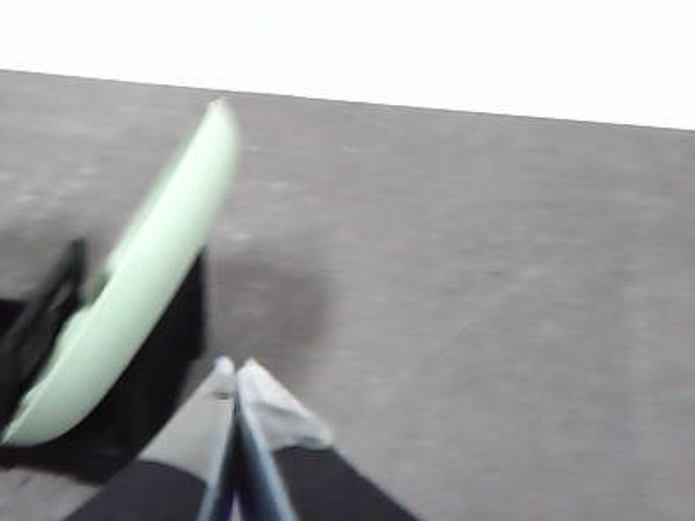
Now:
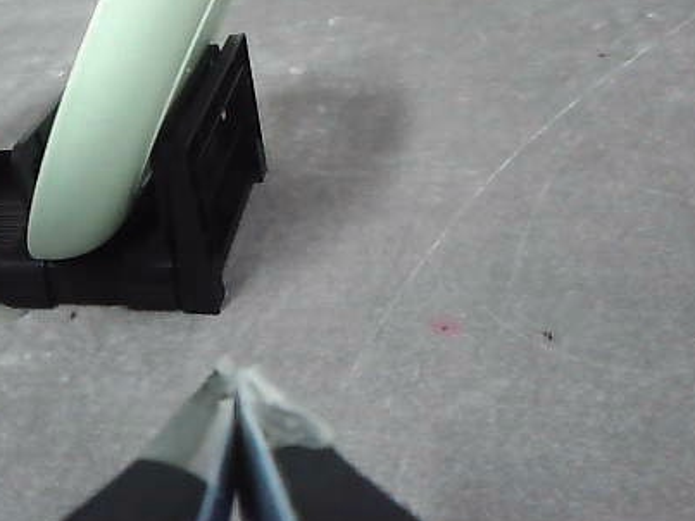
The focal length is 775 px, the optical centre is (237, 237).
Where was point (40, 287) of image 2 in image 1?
[2, 452]
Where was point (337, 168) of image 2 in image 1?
[265, 354]
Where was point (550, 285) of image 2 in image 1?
[421, 508]
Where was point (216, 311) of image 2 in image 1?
hidden
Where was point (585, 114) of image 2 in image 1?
[471, 334]
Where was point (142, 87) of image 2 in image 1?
[122, 348]
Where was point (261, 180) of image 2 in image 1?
[201, 357]
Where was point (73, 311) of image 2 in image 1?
[28, 476]
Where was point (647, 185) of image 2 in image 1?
[508, 418]
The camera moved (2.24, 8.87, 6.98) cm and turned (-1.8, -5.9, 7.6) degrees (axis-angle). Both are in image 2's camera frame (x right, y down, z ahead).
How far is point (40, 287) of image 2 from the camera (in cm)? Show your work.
Match in image 1: (2, 452)
Lens distortion: small
Without the rotation = (2, 452) rotated by (1.8, 5.9, -7.6) degrees = (116, 444)
Parallax in y = 444 - 287 = 157 px
Pixels from centre = 444 - 237 = 207 px
Depth = (focal length * move down - pixels from centre * move ahead) / parallax = (775 * 8.87 - 207 * 6.98) / 157 = (6874.25 - 1444.86) / 157 = 5429.39 / 157 = 34.6 cm
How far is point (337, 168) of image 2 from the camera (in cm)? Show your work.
Match in image 1: (265, 354)
Lens distortion: small
Without the rotation = (265, 354) rotated by (1.8, 5.9, -7.6) degrees = (359, 320)
Parallax in y = 320 - 168 = 152 px
Pixels from centre = 320 - 237 = 83 px
Depth = (focal length * move down - pixels from centre * move ahead) / parallax = (775 * 8.87 - 83 * 6.98) / 152 = (6874.25 - 579.34) / 152 = 6294.91 / 152 = 41.4 cm
